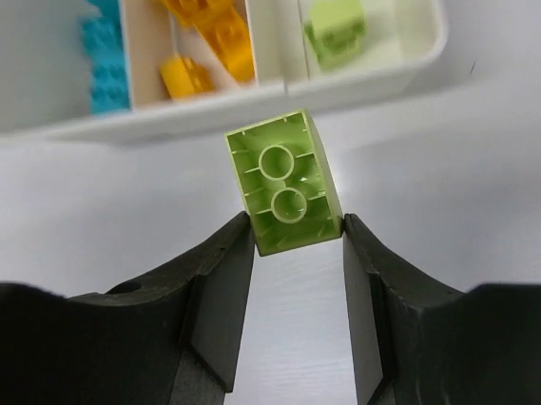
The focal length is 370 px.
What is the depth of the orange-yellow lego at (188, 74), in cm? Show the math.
Real size ≈ 3.4 cm
Edge pixels: (165, 85), (205, 68)
Size in pixels = √((205 − 165)² + (85 − 68)²) = 43 px
Depth = focal length × real size / size in pixels = 370 × 3.4 / 43 = 29.3 cm
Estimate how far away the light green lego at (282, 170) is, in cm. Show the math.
Real size ≈ 4.8 cm
Edge pixels: (267, 119), (304, 245)
Size in pixels = √((304 − 267)² + (245 − 119)²) = 131 px
Depth = focal length × real size / size in pixels = 370 × 4.8 / 131 = 13.6 cm
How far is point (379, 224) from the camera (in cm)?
27.4
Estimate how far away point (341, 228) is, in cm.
13.8
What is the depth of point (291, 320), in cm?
28.5
